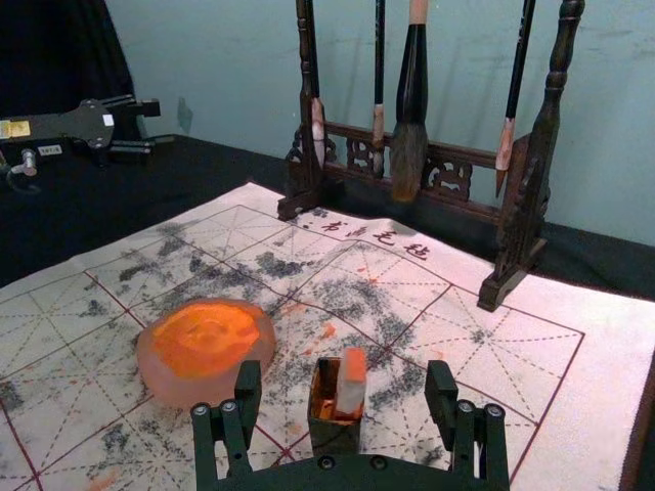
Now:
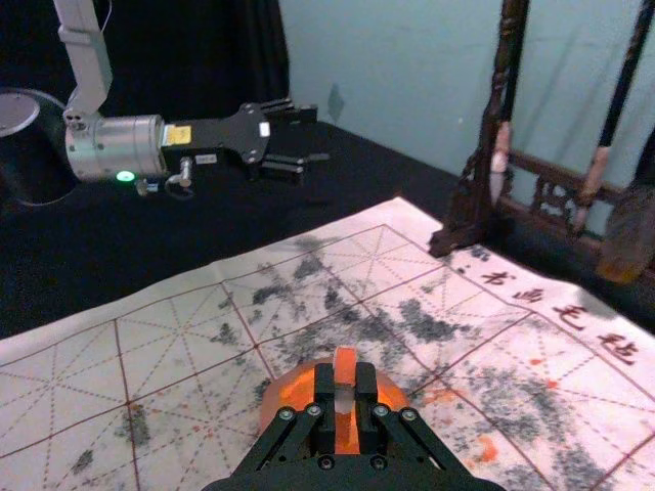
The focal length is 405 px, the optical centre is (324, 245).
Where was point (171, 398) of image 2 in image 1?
[42, 368]
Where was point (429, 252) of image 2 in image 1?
[279, 218]
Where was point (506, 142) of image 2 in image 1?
[319, 114]
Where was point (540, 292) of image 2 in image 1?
[365, 228]
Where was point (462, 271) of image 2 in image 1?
[306, 227]
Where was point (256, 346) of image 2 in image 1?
[127, 310]
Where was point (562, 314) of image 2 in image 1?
[379, 238]
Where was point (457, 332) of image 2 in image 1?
[304, 267]
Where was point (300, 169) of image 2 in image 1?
[147, 150]
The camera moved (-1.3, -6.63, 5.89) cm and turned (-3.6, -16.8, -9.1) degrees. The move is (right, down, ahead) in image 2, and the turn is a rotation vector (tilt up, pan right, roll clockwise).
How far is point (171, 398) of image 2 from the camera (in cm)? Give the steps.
Match in image 1: (42, 368)
Lens distortion: small
Without the rotation = (42, 368) rotated by (3.6, 16.8, 9.1) degrees = (183, 295)
Disparity in y = 295 − 398 = -103 px
Pixels from centre = 295 − 245 = 50 px
Depth = (focal length × move down − pixels from centre × move ahead) / disparity = (405 × (-6.63) − 50 × 5.89) / (-103) = (-2685.15 − 294.5) / (-103) = -2979.65 / (-103) = 28.9 cm
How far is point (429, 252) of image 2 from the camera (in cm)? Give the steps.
Match in image 1: (279, 218)
Lens distortion: small
Without the rotation = (279, 218) rotated by (3.6, 16.8, 9.1) degrees = (405, 194)
Disparity in y = 194 − 252 = -58 px
Pixels from centre = 194 − 245 = -51 px
Depth = (focal length × move down − pixels from centre × move ahead) / disparity = (405 × (-6.63) − (-51) × 5.89) / (-58) = (-2685.15 − (-300.39)) / (-58) = -2384.76 / (-58) = 41.1 cm
